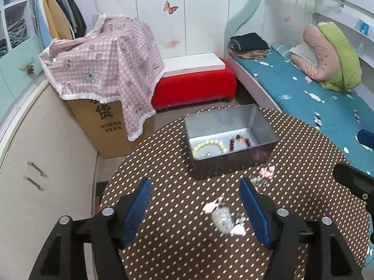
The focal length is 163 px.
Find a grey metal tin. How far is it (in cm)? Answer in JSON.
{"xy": [232, 164], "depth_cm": 25.9}
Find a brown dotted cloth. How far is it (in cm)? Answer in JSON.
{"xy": [169, 251], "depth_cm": 20.0}
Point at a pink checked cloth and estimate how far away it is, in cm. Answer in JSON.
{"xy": [109, 67], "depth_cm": 62.7}
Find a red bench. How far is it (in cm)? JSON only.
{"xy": [193, 86], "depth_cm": 130.6}
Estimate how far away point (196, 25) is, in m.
1.22
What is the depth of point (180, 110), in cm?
149.0
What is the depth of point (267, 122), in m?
0.27
